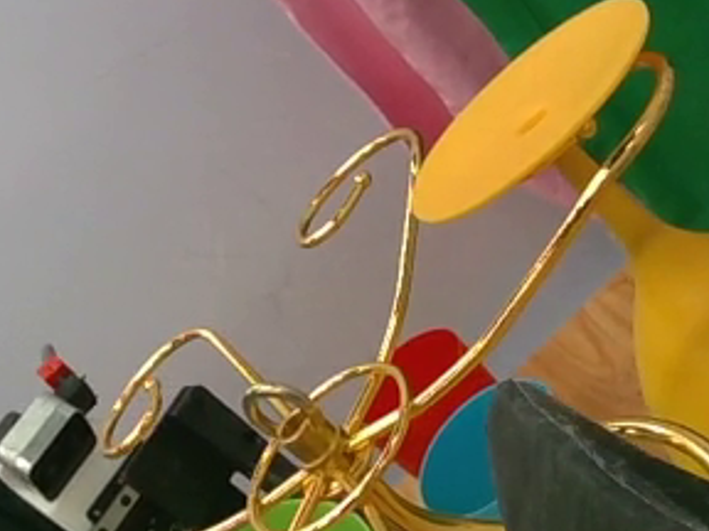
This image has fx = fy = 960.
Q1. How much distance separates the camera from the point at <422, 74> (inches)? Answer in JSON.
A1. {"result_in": 25.0}

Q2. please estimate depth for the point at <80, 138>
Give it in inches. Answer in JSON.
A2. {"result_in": 30.2}

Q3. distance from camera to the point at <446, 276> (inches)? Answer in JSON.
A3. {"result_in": 34.1}

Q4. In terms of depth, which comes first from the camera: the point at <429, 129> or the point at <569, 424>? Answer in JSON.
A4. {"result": "point at <569, 424>"}

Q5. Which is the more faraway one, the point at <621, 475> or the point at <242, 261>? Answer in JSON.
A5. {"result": "point at <242, 261>"}

